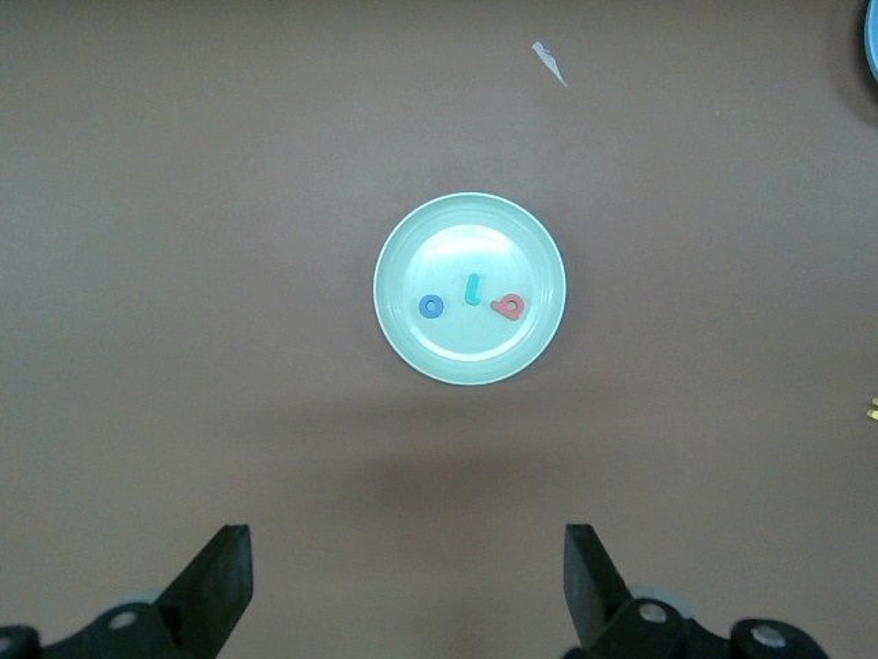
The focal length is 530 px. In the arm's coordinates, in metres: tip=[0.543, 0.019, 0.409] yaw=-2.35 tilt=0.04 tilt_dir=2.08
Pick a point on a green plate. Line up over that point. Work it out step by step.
Green plate: at (471, 282)
Going straight down, the gripper lands at: (438, 344)
Error right in the image ≈ 0.035 m
Error up in the image ≈ 0.066 m
Image right, in the arm's axes = (cos(yaw), sin(yaw)) = (cos(-2.35), sin(-2.35)) = (-0.703, -0.711)
Image up, in the arm's axes = (-sin(yaw), cos(yaw)) = (0.711, -0.703)
Move = error right × image right + error up × image up = 0.035 × (-0.703, -0.711) + 0.066 × (0.711, -0.703) = (0.022, -0.071) m
New position = tip + move = (0.543, 0.019) + (0.022, -0.071) = (0.565, -0.052) m
Distance to move = √(0.022² + (-0.071)²) = 0.074 m
Lined up before the move (within 0.02 m)? 0.074 ≥ 0.02, so no
